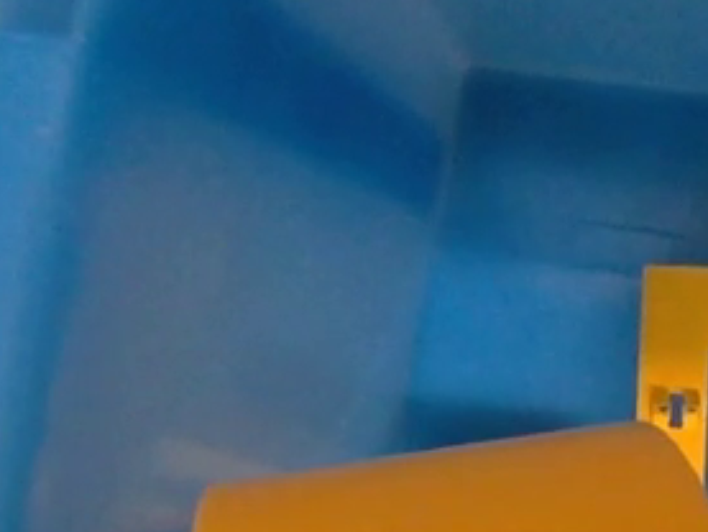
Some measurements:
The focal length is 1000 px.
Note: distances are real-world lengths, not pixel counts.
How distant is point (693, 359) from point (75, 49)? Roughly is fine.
My estimate is 9 centimetres.
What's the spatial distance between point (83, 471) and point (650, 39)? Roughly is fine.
About 11 centimetres apart.
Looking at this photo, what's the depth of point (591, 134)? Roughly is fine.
The depth is 17 centimetres.
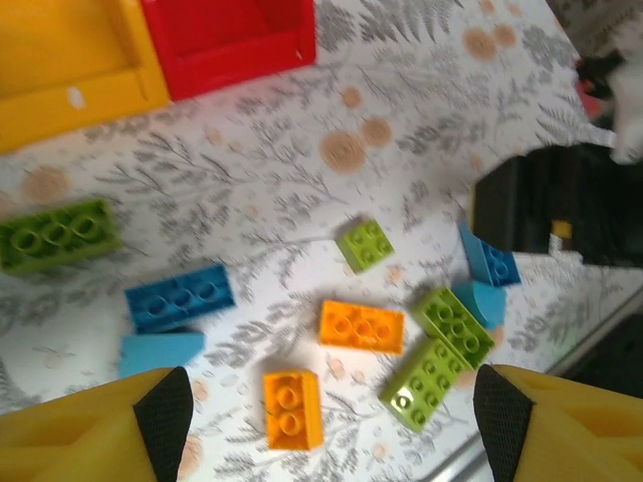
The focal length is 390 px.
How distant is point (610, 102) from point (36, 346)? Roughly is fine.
My estimate is 37 centimetres.
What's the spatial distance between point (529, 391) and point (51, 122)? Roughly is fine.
About 29 centimetres apart.
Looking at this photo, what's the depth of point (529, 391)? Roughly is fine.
The depth is 7 centimetres.
